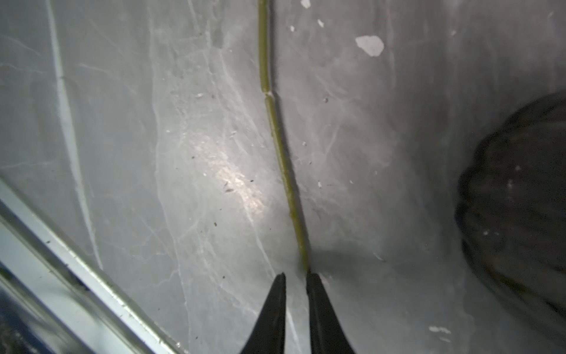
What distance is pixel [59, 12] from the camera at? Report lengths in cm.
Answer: I'd say 10.2 cm.
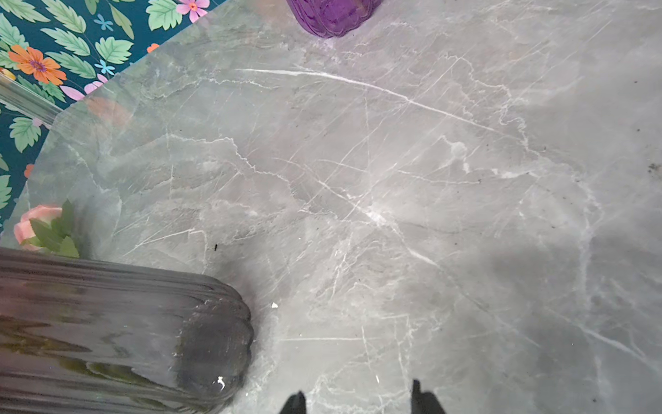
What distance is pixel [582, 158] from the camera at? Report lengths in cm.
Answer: I'd say 18.3 cm.
